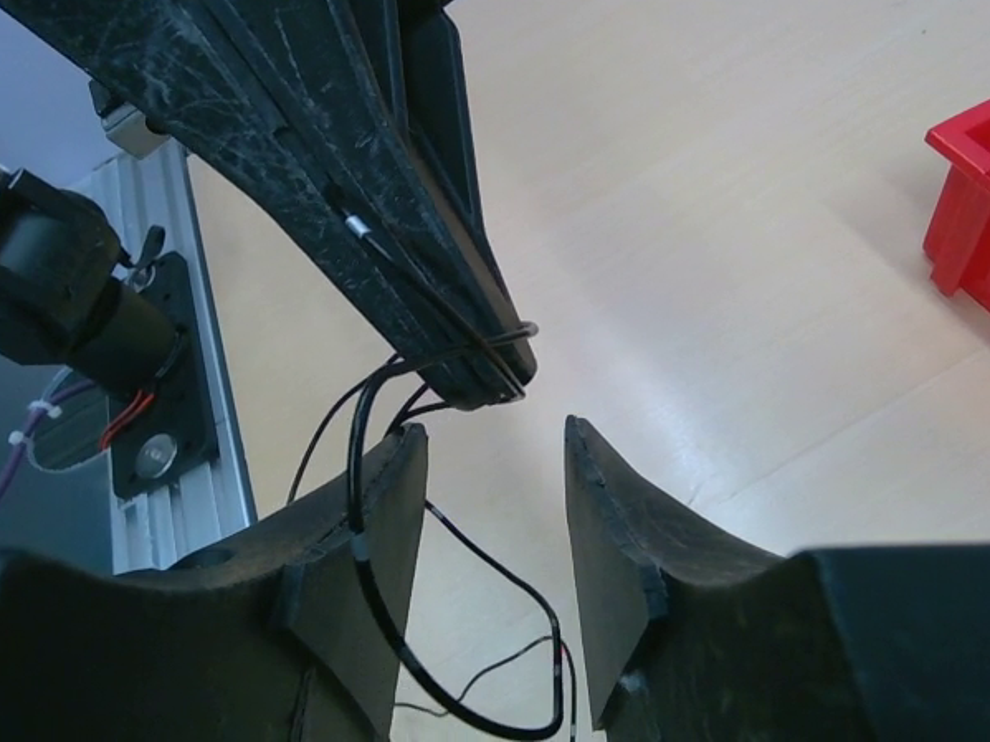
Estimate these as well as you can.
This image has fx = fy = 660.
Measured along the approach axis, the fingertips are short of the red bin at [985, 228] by 12.6 centimeters.
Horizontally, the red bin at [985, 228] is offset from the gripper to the right.
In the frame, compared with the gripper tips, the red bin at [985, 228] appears higher.
